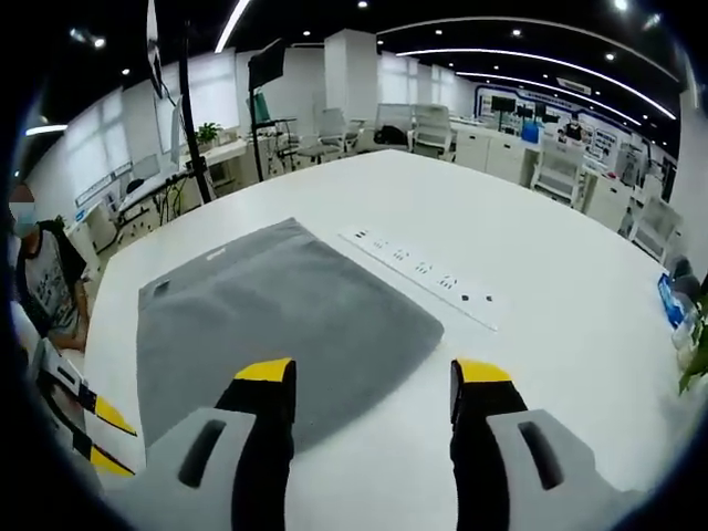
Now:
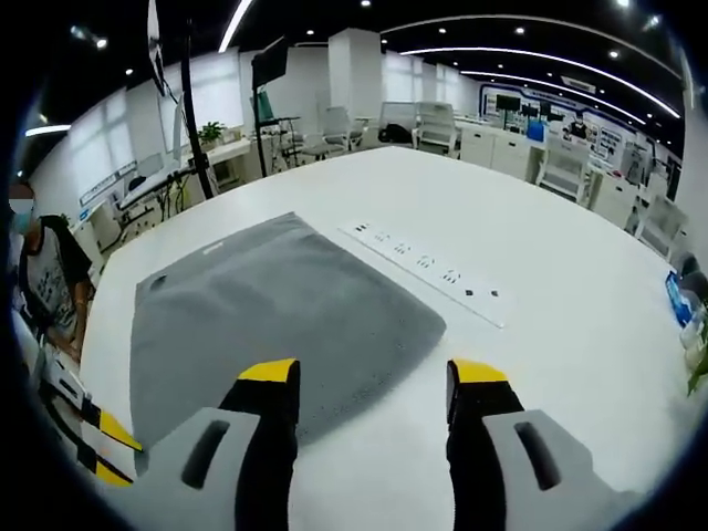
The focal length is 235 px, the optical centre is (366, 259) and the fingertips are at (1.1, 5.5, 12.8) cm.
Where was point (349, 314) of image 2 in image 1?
[349, 321]
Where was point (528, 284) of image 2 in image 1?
[521, 289]
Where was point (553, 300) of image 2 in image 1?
[546, 303]
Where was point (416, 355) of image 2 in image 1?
[415, 359]
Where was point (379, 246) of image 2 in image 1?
[379, 252]
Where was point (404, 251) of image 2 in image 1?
[402, 257]
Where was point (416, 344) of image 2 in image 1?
[415, 349]
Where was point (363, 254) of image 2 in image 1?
[363, 261]
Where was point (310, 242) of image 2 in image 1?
[312, 249]
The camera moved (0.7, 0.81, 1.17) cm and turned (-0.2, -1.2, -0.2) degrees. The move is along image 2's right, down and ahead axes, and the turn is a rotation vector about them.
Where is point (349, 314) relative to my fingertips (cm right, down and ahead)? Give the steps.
Same point in image 1: (349, 321)
Lens distortion: small
Without the rotation = (349, 321) rotated by (0.2, 1.2, 0.2) degrees = (354, 320)
Parallax in y = 320 − 314 = 6 px, too small to triangulate
Depth by eye ≈ 24.0 cm
Right of the camera ≈ -1.9 cm
Down from the camera ≈ 5.8 cm
Offset = (right, down, depth) − fingertips = (-1.9, 5.8, 24.0) − (1.1, 5.5, 12.8) = (-3.0, 0.3, 11.2) cm
Between the fingers? no
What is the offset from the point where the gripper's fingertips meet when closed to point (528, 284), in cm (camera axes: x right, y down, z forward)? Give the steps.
Same point in image 1: (521, 289)
Lens distortion: too large to triangulate
Depth by eye ≈ 25.5 cm
Right of the camera ≈ 21.3 cm
Down from the camera ≈ 3.4 cm
Offset = (right, down, depth) − fingertips = (21.3, 3.4, 25.5) − (1.1, 5.5, 12.8) = (20.2, -2.1, 12.7) cm
Between the fingers? no
